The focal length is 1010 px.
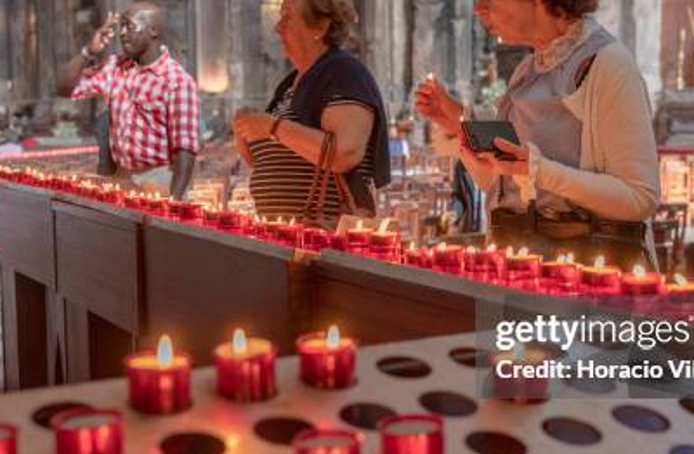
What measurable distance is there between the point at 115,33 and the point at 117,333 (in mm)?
1942

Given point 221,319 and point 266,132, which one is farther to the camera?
point 266,132

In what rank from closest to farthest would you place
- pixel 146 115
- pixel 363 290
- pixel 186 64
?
1. pixel 363 290
2. pixel 146 115
3. pixel 186 64

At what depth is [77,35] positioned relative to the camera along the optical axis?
33173mm

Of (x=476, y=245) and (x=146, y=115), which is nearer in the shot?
(x=476, y=245)

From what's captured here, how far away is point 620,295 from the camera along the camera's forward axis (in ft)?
6.06

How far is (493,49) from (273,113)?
59.0 feet

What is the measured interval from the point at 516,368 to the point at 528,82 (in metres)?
1.55

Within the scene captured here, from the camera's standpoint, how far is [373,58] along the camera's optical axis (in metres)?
21.7

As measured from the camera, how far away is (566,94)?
262 cm

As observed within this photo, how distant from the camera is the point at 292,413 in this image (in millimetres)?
1293

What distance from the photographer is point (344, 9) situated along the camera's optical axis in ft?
11.7

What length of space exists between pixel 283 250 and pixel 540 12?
929 millimetres

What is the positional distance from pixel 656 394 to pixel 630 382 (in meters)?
0.04

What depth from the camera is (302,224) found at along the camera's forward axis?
3.29 m

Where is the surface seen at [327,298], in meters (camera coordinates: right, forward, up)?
(-0.05, 2.37, -0.17)

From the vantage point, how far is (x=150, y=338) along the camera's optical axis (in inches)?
129

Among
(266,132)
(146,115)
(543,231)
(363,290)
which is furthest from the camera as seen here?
(146,115)

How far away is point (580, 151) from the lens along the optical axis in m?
2.64

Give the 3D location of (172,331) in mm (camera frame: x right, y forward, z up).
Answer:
(-533, 3119, -321)

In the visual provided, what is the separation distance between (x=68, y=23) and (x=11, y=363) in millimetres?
31035

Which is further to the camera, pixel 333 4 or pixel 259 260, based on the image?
pixel 333 4

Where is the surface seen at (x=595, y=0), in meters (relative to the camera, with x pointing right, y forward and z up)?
(0.65, 2.65, 0.60)
